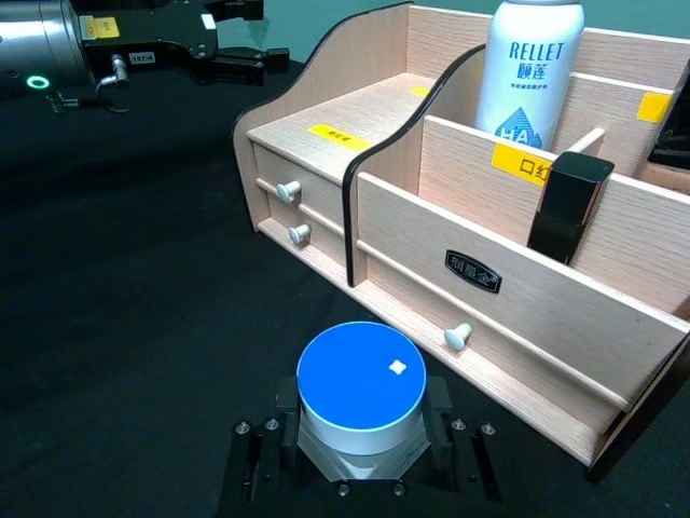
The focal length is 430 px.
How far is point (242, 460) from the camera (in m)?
0.125
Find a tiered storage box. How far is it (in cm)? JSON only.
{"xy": [378, 120], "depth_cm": 30.4}
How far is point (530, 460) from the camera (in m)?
0.199
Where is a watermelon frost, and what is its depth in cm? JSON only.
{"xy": [362, 391], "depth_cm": 14.9}
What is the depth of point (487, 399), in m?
0.224
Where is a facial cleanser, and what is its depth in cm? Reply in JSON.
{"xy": [533, 64], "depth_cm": 20.2}
